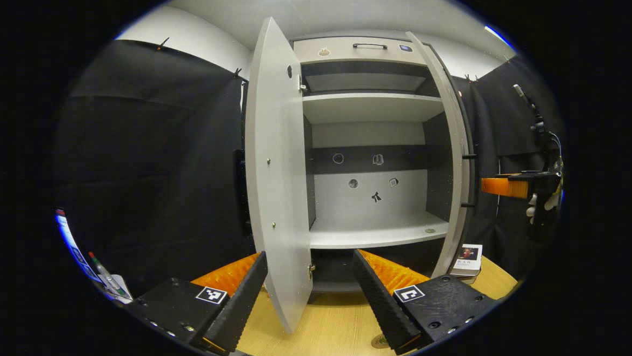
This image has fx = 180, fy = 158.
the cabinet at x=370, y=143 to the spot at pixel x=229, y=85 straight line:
0.964 m
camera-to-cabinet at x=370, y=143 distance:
0.657 m
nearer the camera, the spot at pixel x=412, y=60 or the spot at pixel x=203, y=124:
The spot at pixel x=412, y=60
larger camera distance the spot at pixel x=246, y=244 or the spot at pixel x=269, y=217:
The spot at pixel x=246, y=244
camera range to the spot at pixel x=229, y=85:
0.886 m
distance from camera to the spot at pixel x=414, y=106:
0.436 m
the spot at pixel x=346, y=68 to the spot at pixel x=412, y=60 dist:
0.227 m
